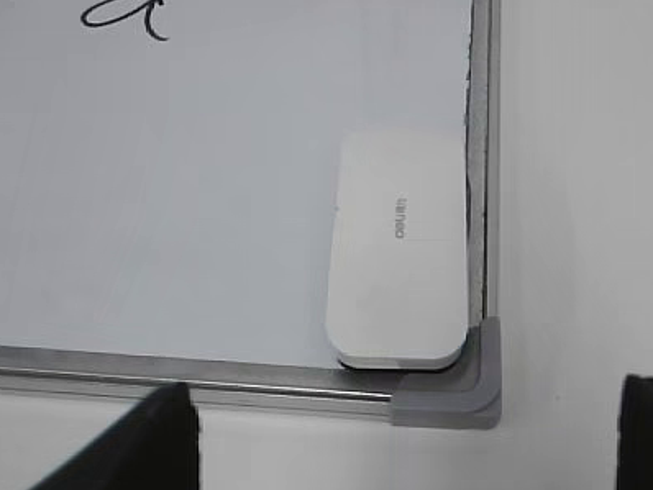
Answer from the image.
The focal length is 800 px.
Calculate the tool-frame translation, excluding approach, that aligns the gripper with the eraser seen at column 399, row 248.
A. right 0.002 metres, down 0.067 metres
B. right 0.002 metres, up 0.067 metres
A
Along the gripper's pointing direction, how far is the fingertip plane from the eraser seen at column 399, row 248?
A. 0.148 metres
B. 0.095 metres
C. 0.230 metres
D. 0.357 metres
C
